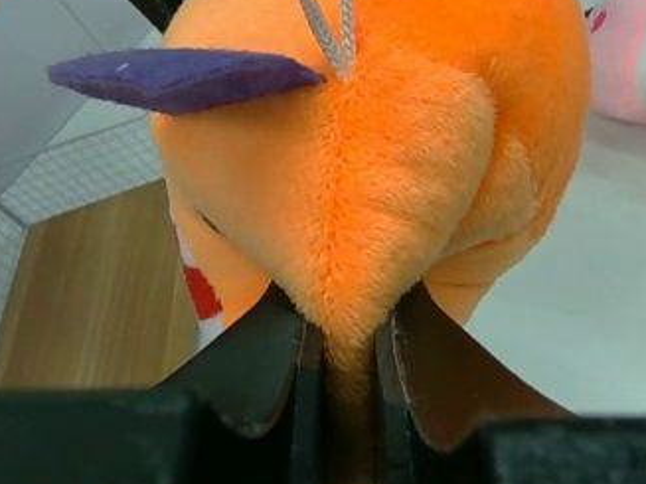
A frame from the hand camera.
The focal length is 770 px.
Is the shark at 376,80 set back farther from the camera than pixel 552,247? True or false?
False
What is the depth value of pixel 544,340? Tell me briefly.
It's roughly 44.3cm from the lens.
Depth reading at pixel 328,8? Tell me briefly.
That's 12.5cm.
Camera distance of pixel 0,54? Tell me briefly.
Somewhere near 75.3cm.
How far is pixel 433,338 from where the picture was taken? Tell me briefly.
Estimated at 9.5cm.
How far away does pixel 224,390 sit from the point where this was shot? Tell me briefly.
Depth: 8.1cm.
